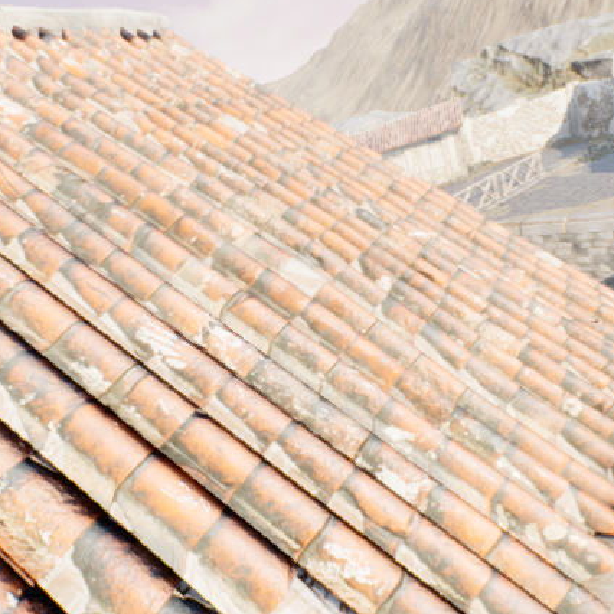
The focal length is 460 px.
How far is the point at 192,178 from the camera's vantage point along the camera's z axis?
228 cm

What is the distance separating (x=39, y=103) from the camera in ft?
7.28

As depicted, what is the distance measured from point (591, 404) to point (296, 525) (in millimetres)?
1721

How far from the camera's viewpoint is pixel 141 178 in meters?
2.14

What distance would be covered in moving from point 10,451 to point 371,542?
0.91 meters

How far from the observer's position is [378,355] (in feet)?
5.84

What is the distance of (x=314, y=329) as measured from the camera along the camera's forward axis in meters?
1.81

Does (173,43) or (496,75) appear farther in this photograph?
(496,75)

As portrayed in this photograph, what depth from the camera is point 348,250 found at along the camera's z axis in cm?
234

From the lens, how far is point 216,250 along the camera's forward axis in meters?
1.90

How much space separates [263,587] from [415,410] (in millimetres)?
902

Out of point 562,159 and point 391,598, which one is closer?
point 391,598

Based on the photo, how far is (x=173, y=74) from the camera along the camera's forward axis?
327 cm

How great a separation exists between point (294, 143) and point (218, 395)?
2424 mm

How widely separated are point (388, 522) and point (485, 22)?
240ft

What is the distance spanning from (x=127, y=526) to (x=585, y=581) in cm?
139

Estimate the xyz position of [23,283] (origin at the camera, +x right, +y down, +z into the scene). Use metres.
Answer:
(-0.85, -0.07, 1.32)

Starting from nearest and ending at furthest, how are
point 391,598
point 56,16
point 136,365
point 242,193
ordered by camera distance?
1. point 391,598
2. point 136,365
3. point 242,193
4. point 56,16

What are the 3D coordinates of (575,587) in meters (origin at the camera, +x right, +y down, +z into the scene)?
(0.77, 0.82, 1.38)

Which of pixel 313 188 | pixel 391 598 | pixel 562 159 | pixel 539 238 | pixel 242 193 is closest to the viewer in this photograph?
pixel 391 598

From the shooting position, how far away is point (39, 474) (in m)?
0.96

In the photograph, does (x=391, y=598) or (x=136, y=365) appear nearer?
(x=391, y=598)

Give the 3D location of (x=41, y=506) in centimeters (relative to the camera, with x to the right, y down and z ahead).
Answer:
(-57, 43, 93)
